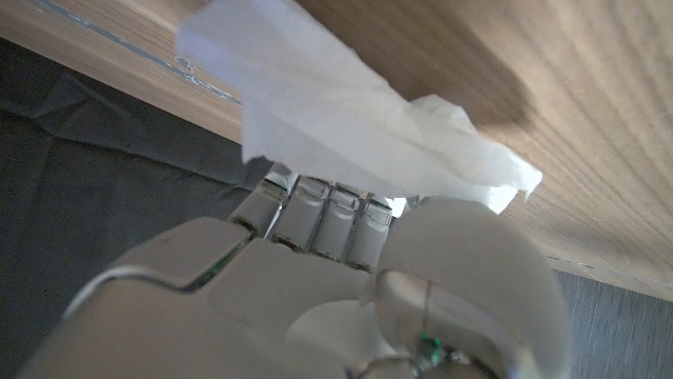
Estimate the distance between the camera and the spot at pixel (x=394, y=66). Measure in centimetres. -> 11.2 cm
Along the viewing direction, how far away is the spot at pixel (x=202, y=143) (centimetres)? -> 44.6 cm
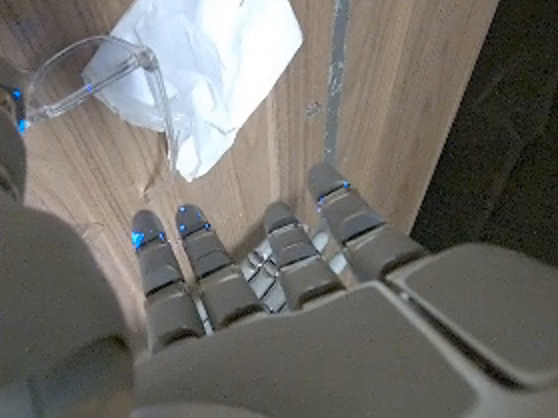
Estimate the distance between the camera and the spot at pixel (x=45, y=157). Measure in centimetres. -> 25.9 cm
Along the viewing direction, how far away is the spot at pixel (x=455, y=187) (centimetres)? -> 83.2 cm
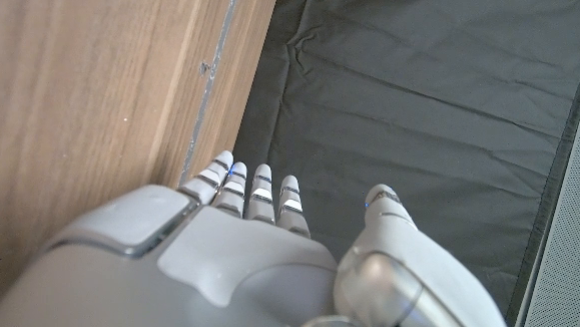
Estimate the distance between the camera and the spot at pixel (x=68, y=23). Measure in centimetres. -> 9.4 cm
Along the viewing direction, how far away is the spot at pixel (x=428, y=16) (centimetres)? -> 56.5 cm
